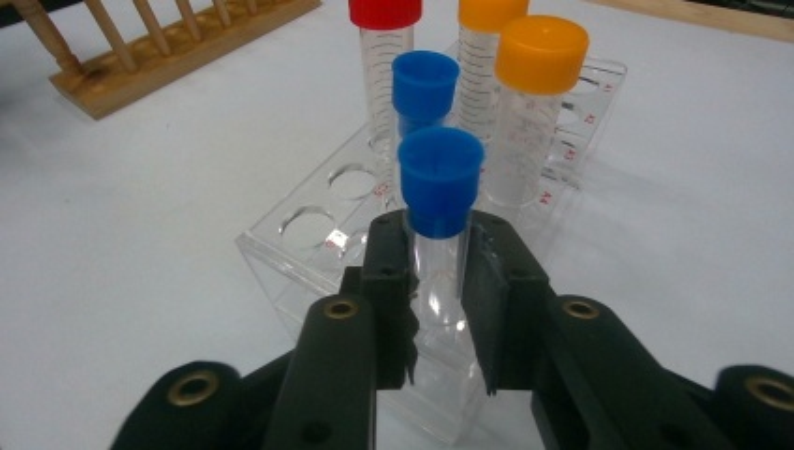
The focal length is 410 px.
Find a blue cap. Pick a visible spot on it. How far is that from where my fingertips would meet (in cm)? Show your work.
Where the fingertips would meet: pixel (428, 248), depth ≈ 11.2 cm
Blue cap: pixel (439, 154), depth ≈ 6.5 cm
Ahead = object depth - fingertip depth = 6.5 - 11.2 = -4.7 cm
Right of the fingertips ≈ -0.2 cm
Down from the fingertips ≈ -1.8 cm
Total distance = √(ahead² + right² + down²) = √((-4.7)² + (-0.2)² + (-1.8)²) = 5.0 cm
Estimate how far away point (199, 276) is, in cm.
20.6
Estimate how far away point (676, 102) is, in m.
0.271
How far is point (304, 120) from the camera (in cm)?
28.7
